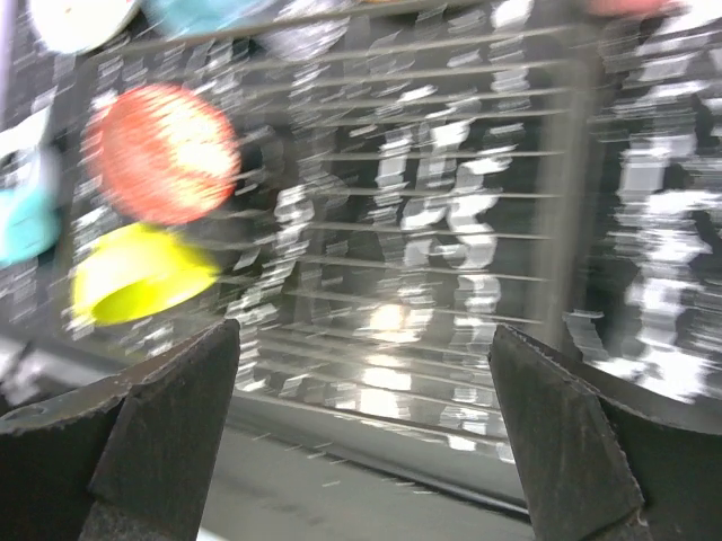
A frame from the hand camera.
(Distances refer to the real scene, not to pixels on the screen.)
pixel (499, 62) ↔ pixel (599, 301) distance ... 200 millimetres
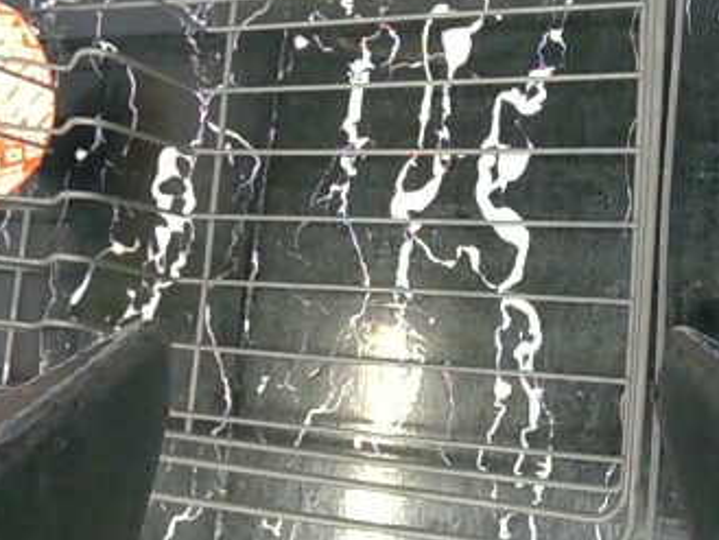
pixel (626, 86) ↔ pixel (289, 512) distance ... 241 millimetres
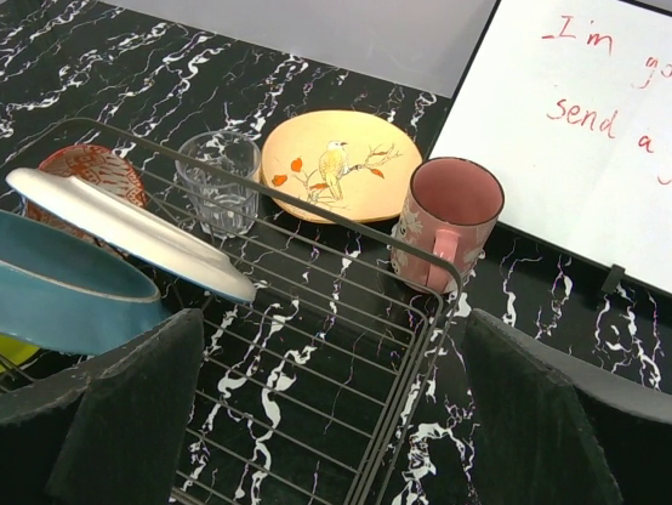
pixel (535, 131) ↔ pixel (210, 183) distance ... 362 millimetres
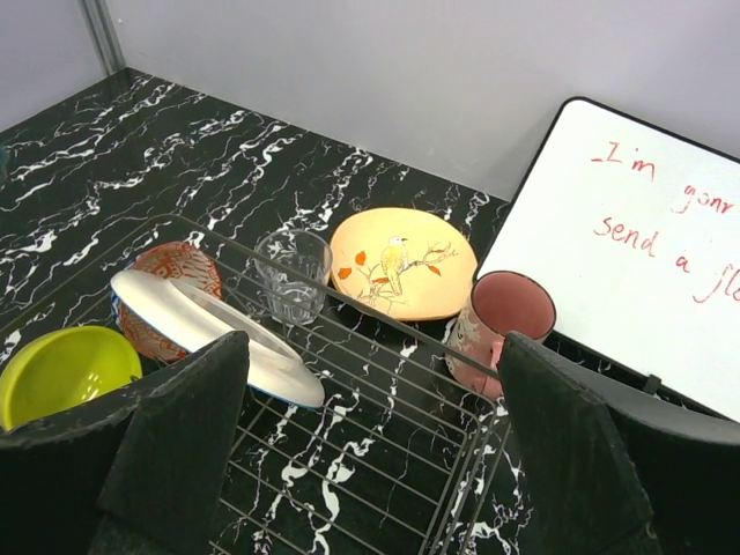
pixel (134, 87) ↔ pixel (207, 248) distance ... 445 millimetres
